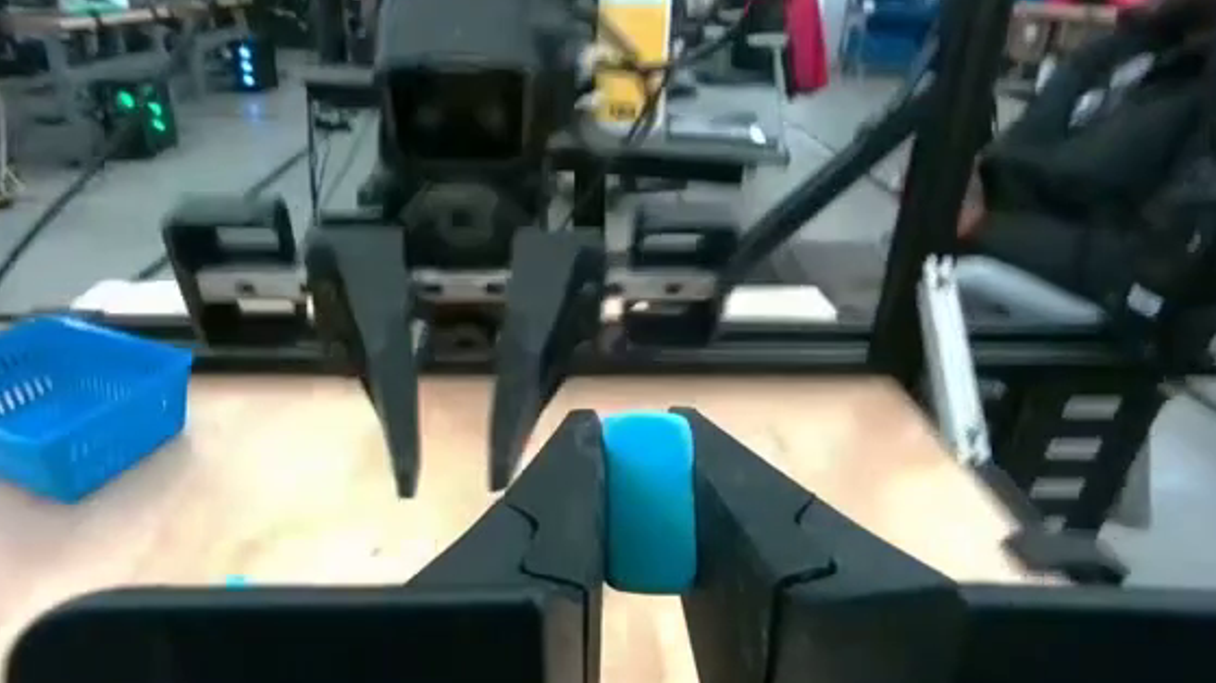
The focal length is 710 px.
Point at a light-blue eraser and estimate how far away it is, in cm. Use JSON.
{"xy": [651, 503], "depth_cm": 8.5}
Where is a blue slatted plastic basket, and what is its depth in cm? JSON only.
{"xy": [46, 405], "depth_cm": 50.0}
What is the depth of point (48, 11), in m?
3.753
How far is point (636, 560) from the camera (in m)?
0.084
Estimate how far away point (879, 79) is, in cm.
559.5
